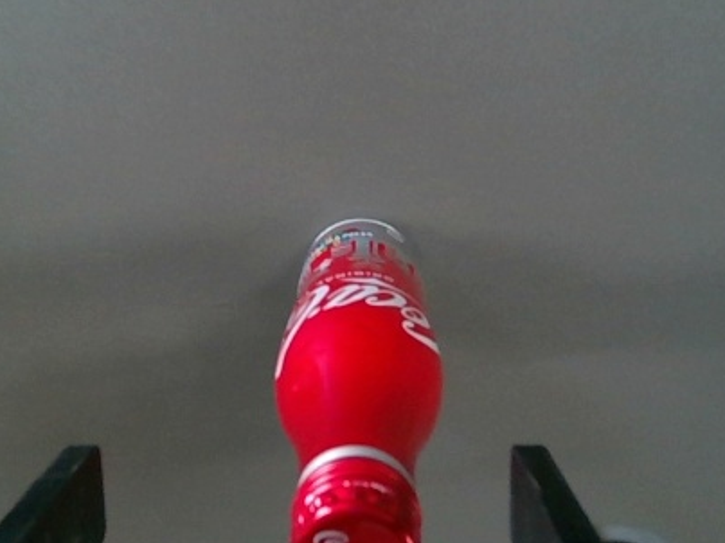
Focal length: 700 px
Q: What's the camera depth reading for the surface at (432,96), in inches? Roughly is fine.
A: 11 inches
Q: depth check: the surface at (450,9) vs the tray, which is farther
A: I can't see the tray here.
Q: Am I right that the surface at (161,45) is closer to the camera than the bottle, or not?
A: nope
